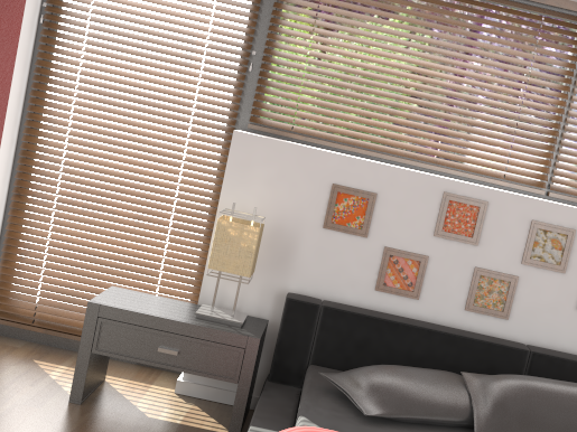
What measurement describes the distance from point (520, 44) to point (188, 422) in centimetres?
225

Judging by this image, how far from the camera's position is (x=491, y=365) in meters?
4.19

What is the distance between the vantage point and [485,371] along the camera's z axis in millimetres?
4192

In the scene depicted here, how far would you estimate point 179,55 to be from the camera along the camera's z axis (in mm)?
4624

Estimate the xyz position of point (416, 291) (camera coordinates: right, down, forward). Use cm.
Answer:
(57, 33, 436)

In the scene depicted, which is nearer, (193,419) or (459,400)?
(459,400)

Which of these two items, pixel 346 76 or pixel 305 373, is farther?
pixel 346 76

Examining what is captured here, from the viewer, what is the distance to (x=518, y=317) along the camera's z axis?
435 cm

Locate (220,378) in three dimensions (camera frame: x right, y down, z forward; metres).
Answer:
(-0.27, 0.66, 4.01)

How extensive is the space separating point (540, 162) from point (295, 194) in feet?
3.82

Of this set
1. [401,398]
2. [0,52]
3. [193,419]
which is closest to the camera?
[401,398]

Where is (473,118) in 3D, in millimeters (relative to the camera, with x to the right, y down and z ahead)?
(865, -459, 4624)

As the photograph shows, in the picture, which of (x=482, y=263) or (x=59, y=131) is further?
(x=59, y=131)

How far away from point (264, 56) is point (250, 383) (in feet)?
5.03

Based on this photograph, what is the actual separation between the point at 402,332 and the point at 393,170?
71 centimetres

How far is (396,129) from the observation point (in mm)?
4589

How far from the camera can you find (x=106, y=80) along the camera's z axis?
4.65 meters

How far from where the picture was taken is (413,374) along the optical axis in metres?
3.77

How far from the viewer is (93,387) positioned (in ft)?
13.9

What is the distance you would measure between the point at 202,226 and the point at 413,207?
101 cm

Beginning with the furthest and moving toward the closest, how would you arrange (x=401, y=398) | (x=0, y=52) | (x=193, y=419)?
(x=0, y=52) > (x=193, y=419) > (x=401, y=398)

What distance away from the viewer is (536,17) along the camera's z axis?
451 cm

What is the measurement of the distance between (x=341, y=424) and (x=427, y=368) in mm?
603
